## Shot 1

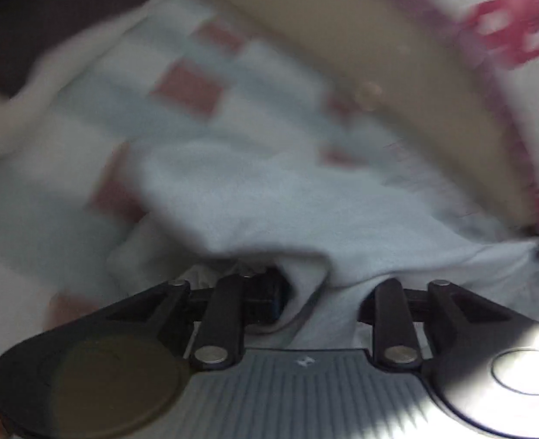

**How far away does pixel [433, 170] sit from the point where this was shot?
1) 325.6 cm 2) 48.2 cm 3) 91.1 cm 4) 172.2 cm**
2)

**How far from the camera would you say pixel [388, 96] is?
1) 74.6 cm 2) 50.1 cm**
2)

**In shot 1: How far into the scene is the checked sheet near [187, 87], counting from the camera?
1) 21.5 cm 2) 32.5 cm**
2)

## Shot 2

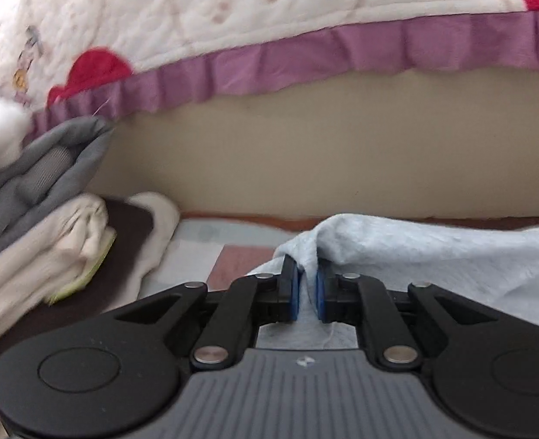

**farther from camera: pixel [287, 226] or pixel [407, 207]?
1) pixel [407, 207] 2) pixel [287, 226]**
2)

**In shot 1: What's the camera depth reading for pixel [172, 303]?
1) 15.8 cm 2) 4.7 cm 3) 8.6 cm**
3)

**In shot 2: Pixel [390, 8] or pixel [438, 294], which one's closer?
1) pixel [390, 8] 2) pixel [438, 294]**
2)

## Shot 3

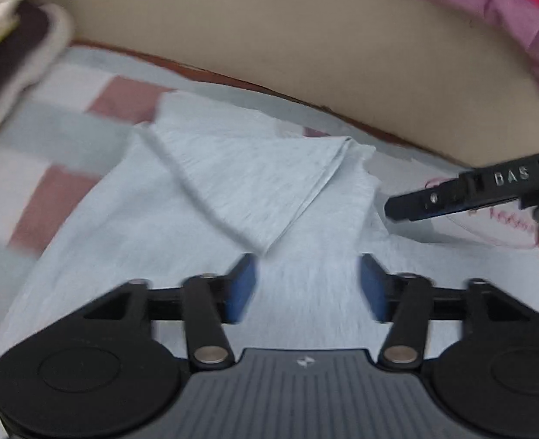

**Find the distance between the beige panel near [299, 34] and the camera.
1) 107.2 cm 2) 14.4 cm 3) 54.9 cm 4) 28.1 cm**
4)

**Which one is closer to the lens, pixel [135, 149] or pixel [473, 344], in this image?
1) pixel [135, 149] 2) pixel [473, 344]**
2)

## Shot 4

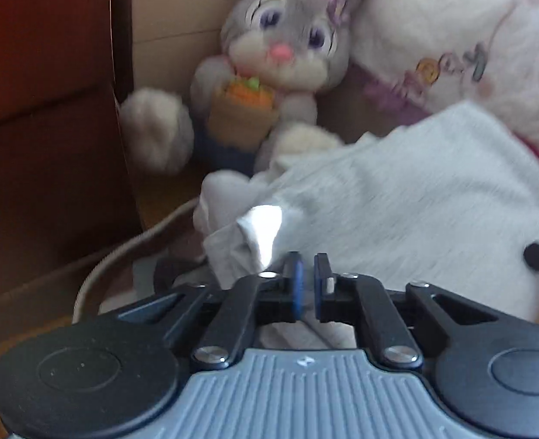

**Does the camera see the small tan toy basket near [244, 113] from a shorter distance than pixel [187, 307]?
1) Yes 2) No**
2)

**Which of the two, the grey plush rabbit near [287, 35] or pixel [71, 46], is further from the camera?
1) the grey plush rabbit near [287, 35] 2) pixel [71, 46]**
1)

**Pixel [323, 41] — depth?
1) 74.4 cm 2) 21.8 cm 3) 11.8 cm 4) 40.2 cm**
4)

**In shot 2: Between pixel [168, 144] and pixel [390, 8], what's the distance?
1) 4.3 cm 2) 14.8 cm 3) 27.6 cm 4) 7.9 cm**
3)

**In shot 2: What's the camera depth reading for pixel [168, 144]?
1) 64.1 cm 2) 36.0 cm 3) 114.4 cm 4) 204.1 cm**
2)

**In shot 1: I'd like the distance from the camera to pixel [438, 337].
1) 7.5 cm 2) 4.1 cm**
1)

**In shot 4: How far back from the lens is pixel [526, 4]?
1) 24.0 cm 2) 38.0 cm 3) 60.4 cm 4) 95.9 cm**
1)

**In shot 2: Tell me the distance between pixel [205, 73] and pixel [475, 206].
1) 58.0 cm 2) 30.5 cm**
2)

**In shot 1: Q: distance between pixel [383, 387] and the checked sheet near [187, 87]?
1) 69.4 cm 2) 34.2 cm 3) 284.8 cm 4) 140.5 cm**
2)

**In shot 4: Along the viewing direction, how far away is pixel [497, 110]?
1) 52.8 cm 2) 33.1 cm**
2)

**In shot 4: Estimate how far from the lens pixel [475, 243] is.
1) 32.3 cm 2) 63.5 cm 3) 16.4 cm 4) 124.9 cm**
3)

